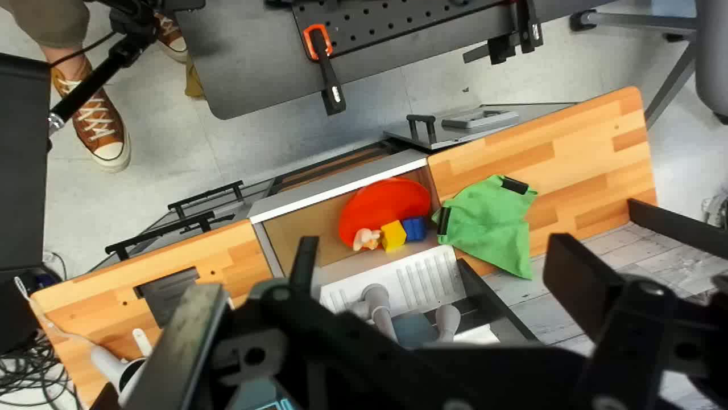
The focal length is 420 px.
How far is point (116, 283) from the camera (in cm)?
72.6
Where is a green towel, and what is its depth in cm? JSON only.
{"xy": [486, 232], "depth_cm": 76.9}
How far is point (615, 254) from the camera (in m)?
0.77
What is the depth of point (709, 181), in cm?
155.3
